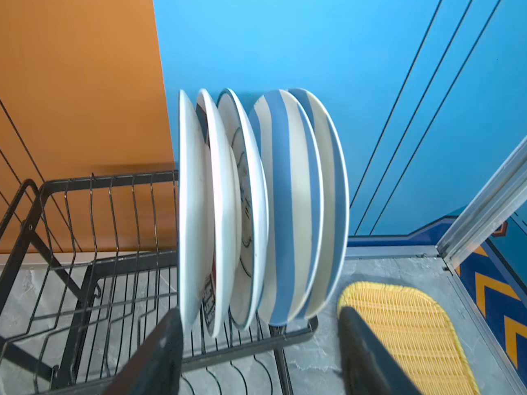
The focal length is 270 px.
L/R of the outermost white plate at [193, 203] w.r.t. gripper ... left
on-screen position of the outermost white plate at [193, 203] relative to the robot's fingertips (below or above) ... above
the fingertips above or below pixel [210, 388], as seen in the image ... above
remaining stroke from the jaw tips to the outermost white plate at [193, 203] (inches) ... 3
